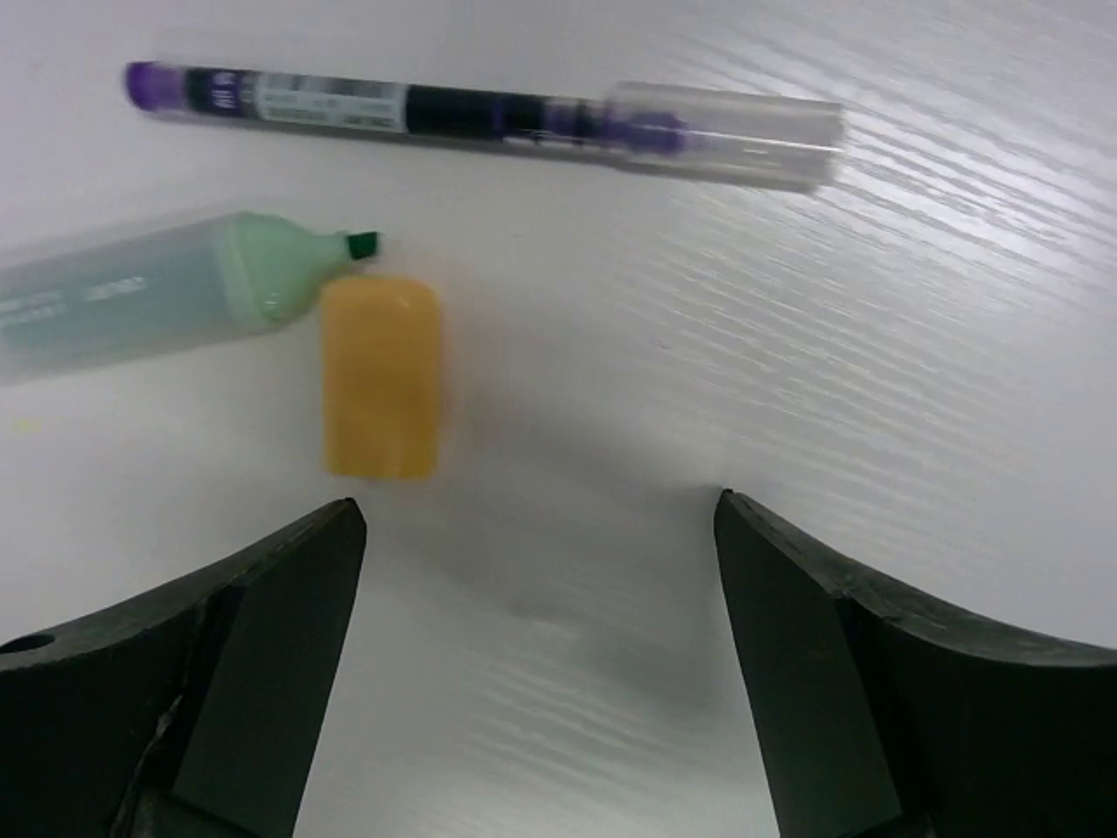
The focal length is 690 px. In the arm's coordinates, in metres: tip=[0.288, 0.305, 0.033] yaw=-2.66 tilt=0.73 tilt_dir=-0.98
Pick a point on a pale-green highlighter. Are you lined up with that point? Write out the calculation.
Pale-green highlighter: pixel (175, 297)
Going straight down, the gripper lands at: (539, 508)
Error right in the picture ~ -0.070 m
Error up in the picture ~ 0.047 m
Picture right, in the arm's axes = (cos(yaw), sin(yaw)) = (cos(-2.66), sin(-2.66)) = (-0.886, -0.463)
Picture up, in the arm's axes = (-sin(yaw), cos(yaw)) = (0.463, -0.886)
Move = error right * picture right + error up * picture up = -0.070 * (-0.886, -0.463) + 0.047 * (0.463, -0.886) = (0.084, -0.009) m
New position = tip + move = (0.288, 0.305) + (0.084, -0.009) = (0.372, 0.296) m
Length of the move = sqrt(0.084**2 + (-0.009)**2) = 0.084 m
Lined up (within 0.02 m)? 0.084 >= 0.02, so no
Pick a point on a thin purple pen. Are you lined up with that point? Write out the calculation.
Thin purple pen: pixel (472, 119)
Going straight down, the gripper lands at: (539, 508)
Error right in the picture ~ -0.009 m
Error up in the picture ~ 0.079 m
Picture right, in the arm's axes = (cos(yaw), sin(yaw)) = (cos(-2.66), sin(-2.66)) = (-0.886, -0.463)
Picture up, in the arm's axes = (-sin(yaw), cos(yaw)) = (0.463, -0.886)
Move = error right * picture right + error up * picture up = -0.009 * (-0.886, -0.463) + 0.079 * (0.463, -0.886) = (0.045, -0.066) m
New position = tip + move = (0.288, 0.305) + (0.045, -0.066) = (0.333, 0.239) m
Length of the move = sqrt(0.045**2 + (-0.066)**2) = 0.080 m
Lined up (within 0.02 m)? 0.080 >= 0.02, so no
